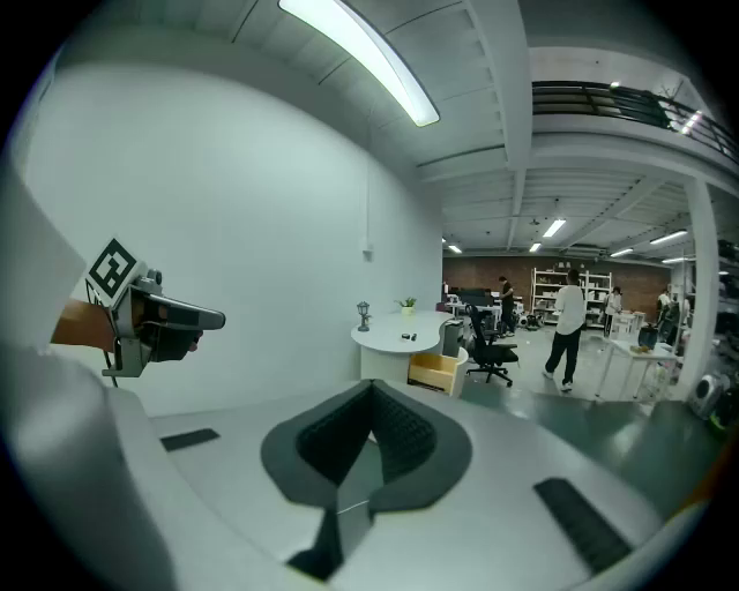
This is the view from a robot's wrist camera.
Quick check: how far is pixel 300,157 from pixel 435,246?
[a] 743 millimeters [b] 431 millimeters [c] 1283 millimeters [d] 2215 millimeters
[d] 2215 millimeters
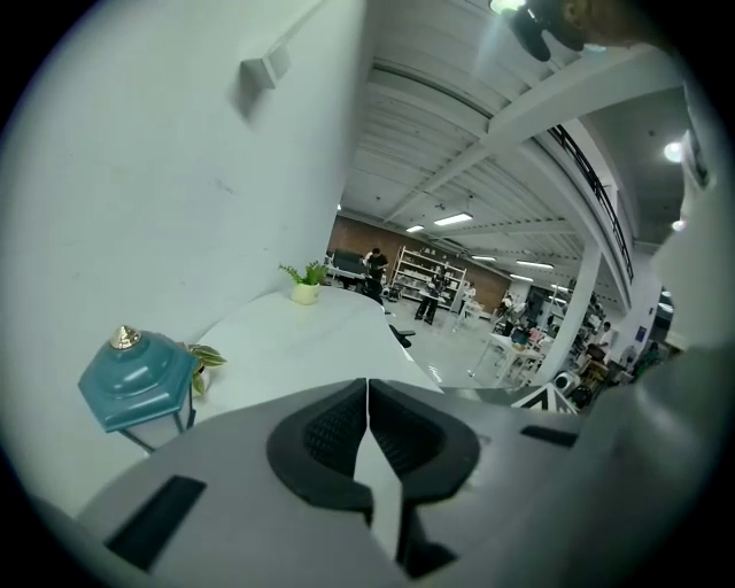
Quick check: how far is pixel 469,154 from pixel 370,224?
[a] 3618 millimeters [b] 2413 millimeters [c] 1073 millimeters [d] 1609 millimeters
[a] 3618 millimeters
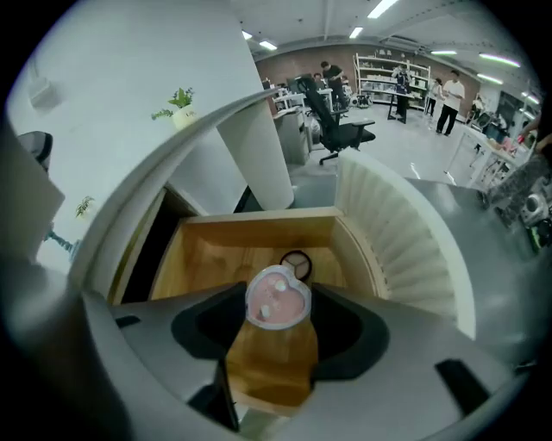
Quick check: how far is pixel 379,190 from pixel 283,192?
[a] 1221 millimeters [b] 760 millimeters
[b] 760 millimeters
